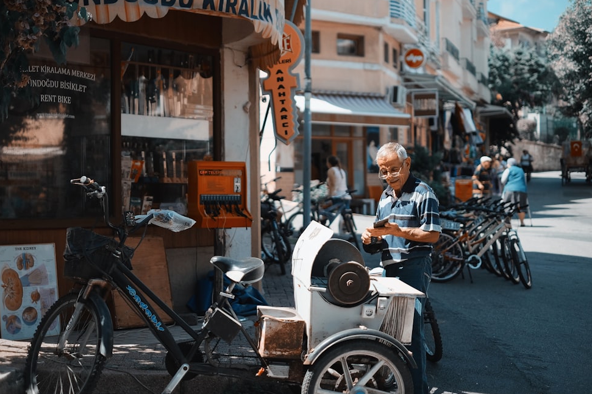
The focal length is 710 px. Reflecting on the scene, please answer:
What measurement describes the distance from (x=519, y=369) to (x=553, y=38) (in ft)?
95.7

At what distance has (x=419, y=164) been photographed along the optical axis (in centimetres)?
2237

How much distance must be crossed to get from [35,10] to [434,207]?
2.99m

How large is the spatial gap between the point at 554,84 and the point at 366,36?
636 inches

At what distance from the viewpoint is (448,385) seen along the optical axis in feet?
18.4

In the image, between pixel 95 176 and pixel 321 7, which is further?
pixel 321 7

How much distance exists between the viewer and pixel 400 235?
4683mm

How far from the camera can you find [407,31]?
2571 centimetres

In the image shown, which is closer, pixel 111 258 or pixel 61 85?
pixel 111 258

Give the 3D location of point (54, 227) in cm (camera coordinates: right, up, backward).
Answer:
(-230, -29, -675)

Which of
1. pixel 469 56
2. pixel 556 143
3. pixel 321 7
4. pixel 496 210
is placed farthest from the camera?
pixel 556 143

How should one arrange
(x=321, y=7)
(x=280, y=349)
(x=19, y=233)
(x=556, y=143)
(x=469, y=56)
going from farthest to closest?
(x=556, y=143), (x=469, y=56), (x=321, y=7), (x=19, y=233), (x=280, y=349)

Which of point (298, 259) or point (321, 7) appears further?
point (321, 7)

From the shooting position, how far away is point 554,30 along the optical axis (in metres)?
32.1

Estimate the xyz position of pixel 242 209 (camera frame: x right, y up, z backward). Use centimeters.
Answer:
(-57, -13, -767)

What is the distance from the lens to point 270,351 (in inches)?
173

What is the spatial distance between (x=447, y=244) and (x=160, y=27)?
5.26 m

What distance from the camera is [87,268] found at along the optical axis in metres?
4.44

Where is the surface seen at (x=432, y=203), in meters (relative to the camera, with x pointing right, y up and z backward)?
(0.92, -0.05, -4.80)

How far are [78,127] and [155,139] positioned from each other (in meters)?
0.96

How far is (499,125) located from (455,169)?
22.1 m

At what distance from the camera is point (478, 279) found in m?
10.8

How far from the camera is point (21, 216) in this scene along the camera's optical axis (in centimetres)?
664
